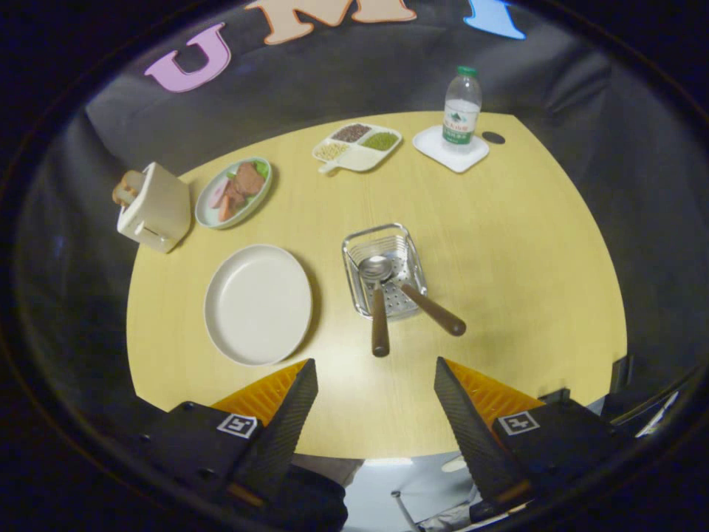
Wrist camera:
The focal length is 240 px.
Query: How do the point at (442,169) and the white plate located at (258,304) compare, which is closer to the camera? Tell me briefly.
Result: The white plate located at (258,304), it seems.
Query: Compare the depth of the small dark disc located at (493,137) and the point at (569,340). Which is farther? Tell me briefly.
Result: The small dark disc located at (493,137) is the more distant one.
Query: Nearer to camera: the point at (323,438), or the point at (196,210)? Tell me briefly.
Result: Closer: the point at (323,438)
Query: Has the point at (298,350) got more than 200 millimeters of space between it and the camera?
Result: Yes
Query: closest to cam between the point at (200,239) and the point at (556,250)? Tell me briefly.
Result: The point at (556,250).
Query: Quick check: how far is the white plate located at (258,304) from the point at (200,239)? Tell me briefly.
Result: Estimated: 253 millimeters.
